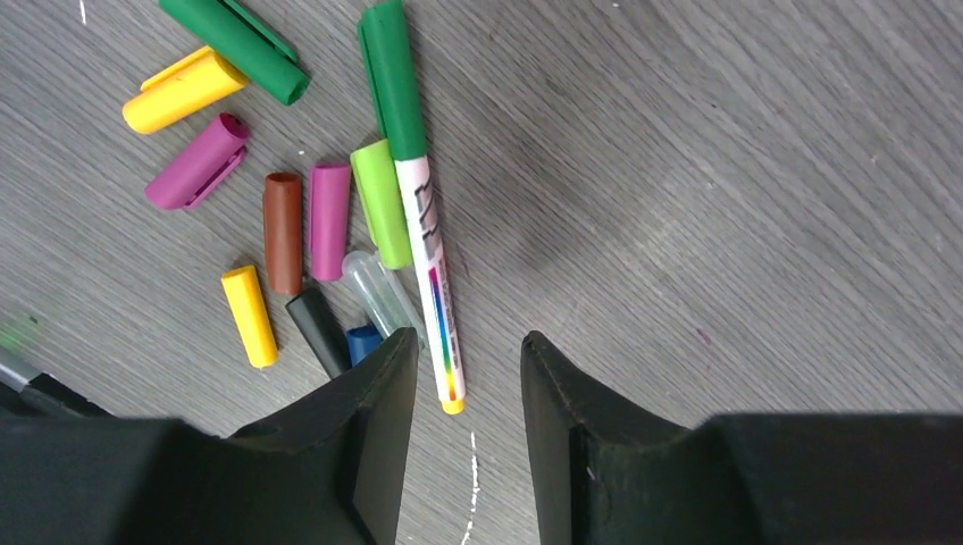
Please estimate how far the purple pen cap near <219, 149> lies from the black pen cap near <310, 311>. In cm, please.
6.2 centimetres
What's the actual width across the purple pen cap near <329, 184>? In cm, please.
1.2 centimetres
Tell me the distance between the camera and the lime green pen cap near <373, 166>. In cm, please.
14.6 centimetres
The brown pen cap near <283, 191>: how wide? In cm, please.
1.2 centimetres
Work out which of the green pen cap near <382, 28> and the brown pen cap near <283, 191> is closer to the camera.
The green pen cap
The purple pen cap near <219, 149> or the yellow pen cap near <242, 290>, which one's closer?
The purple pen cap
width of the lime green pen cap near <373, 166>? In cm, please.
1.2 centimetres
